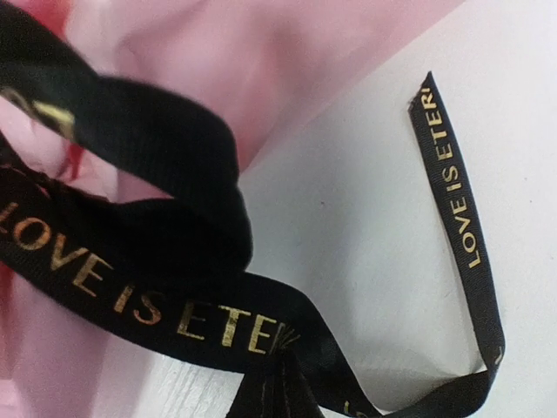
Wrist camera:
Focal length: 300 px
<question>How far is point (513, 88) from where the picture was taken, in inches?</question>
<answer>Close to 5.1 in.</answer>
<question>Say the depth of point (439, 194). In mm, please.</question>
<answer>It's 122 mm away.</answer>
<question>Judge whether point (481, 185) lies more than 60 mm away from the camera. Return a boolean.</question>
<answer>True</answer>
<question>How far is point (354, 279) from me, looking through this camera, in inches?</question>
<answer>Somewhere near 4.7 in.</answer>
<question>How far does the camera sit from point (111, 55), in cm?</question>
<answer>Depth: 11.3 cm.</answer>
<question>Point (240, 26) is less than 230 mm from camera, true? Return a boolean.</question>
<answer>True</answer>
